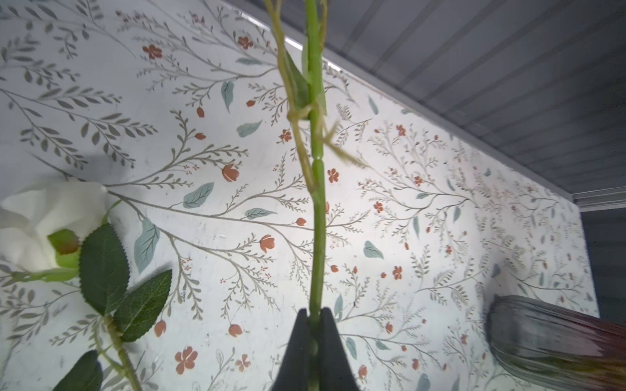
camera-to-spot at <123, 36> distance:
20.0 centimetres
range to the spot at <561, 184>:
57.0 centimetres
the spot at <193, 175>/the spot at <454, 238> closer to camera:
The spot at <193, 175>
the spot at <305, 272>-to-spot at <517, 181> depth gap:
22.6 centimetres
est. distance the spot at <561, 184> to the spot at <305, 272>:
74.4 centimetres
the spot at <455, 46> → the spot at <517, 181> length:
32.1 centimetres
